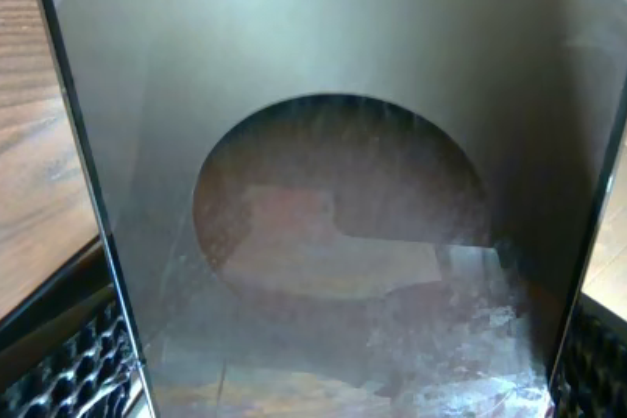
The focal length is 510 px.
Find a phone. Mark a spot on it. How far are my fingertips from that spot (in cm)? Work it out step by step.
Where the fingertips would meet: pixel (339, 317), depth ≈ 9.5 cm
Phone: pixel (350, 30), depth ≈ 6.2 cm
Forward = object depth - fingertip depth = 6.2 - 9.5 = -3.3 cm
Right of the fingertips ≈ 0.2 cm
Down from the fingertips ≈ -4.7 cm
Distance = sqrt(forward^2 + right^2 + down^2) = sqrt((-3.3)^2 + 0.2^2 + (-4.7)^2) = 5.7 cm
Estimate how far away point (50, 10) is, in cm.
6.2
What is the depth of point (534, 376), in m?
0.087
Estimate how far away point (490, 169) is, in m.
0.070
